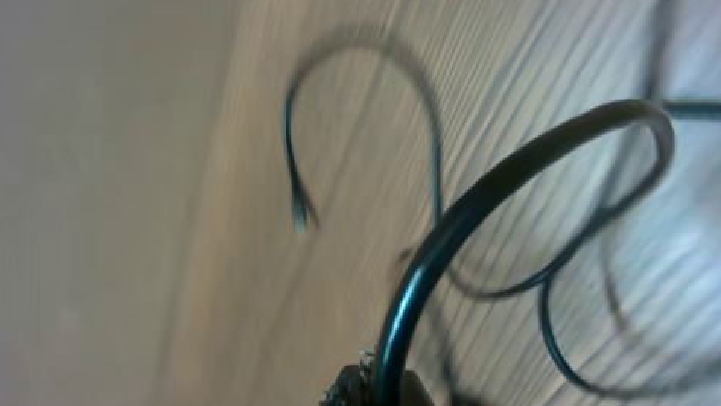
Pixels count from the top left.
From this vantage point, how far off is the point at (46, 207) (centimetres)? 43.1 centimetres
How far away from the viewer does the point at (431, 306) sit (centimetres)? 32.4 centimetres
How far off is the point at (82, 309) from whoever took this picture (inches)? 20.3 inches
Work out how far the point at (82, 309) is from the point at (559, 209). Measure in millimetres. 478 millimetres
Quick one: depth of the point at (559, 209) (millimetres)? 257 millimetres
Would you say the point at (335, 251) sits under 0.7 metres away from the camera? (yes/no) Yes
